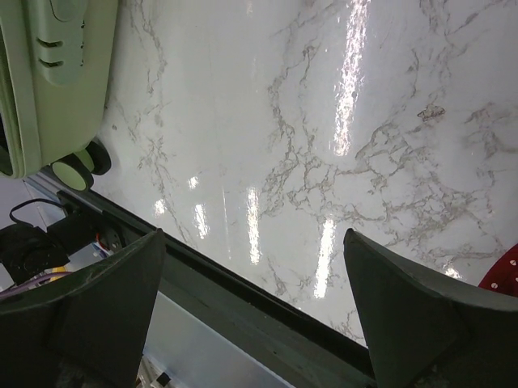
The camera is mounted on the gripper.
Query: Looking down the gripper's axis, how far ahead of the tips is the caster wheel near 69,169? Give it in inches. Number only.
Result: 7.6
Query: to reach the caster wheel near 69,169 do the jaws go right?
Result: no
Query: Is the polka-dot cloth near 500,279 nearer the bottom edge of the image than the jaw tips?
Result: yes
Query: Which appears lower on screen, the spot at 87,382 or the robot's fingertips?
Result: the spot at 87,382
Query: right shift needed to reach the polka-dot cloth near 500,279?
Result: yes
